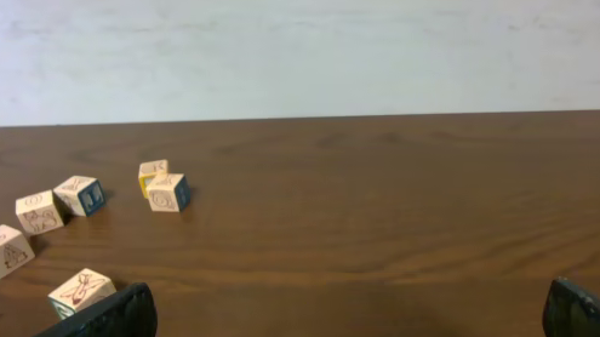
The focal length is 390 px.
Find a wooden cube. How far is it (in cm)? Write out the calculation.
Position in the image: (39, 215)
Opposite edges: (32, 195), (44, 231)
Size in pixels = sqrt((44 - 32)**2 + (231 - 195)**2) = 38 px
Real size ~ 3.6 cm
Depth = focal length * real size / size in pixels = 390 * 3.6 / 38 = 36.9 cm
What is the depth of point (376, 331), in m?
0.281
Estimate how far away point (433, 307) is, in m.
0.298
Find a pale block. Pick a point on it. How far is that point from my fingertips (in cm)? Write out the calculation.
Where the fingertips would meet: pixel (341, 316), depth ~ 9.5 cm
Pale block: pixel (80, 193), depth ~ 38.7 cm
Ahead = object depth - fingertip depth = 38.7 - 9.5 = 29.2 cm
Right of the fingertips ~ -25.9 cm
Down from the fingertips ~ -1.3 cm
Total distance = sqrt(ahead**2 + right**2 + down**2) = sqrt(29.2**2 + (-25.9)**2 + (-1.3)**2) = 39.1 cm
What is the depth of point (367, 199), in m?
0.421
